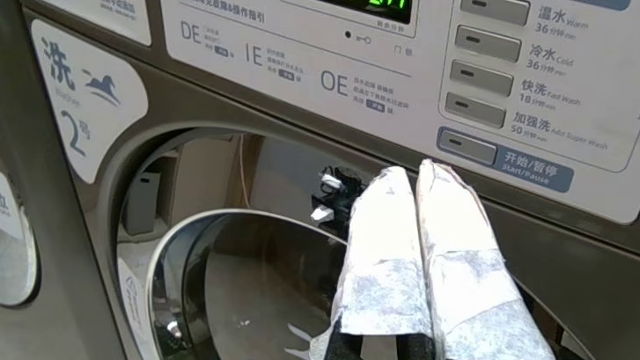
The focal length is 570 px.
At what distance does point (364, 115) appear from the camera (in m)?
0.30

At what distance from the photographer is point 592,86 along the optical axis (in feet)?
0.73

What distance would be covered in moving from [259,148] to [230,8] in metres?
0.10

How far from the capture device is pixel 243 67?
13.43 inches

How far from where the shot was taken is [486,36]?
0.24 meters

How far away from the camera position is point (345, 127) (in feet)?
1.04

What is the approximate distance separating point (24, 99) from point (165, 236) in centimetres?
25.4

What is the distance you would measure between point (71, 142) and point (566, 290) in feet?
1.49

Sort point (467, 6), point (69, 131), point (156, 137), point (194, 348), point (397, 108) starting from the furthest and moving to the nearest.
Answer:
point (194, 348) → point (69, 131) → point (156, 137) → point (397, 108) → point (467, 6)

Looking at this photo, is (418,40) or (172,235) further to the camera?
(172,235)

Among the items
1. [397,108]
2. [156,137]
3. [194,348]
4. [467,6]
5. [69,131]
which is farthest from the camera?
[194,348]

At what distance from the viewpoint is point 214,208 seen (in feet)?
1.51

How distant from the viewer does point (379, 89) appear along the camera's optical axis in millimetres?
287

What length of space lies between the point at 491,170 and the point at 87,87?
346mm

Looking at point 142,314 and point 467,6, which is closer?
point 467,6

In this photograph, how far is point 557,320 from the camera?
0.30 meters

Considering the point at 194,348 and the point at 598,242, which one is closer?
the point at 598,242

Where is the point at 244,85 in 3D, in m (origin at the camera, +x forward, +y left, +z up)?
(0.350, 0.045, 0.056)

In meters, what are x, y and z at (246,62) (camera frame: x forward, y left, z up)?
(0.337, 0.041, 0.067)

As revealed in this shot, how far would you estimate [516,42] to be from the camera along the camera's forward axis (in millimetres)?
234

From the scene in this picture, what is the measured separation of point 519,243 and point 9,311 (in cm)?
99.0

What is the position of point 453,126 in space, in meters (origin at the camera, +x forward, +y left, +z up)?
(0.272, -0.065, 0.026)

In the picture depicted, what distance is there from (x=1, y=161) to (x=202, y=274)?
32.0 cm
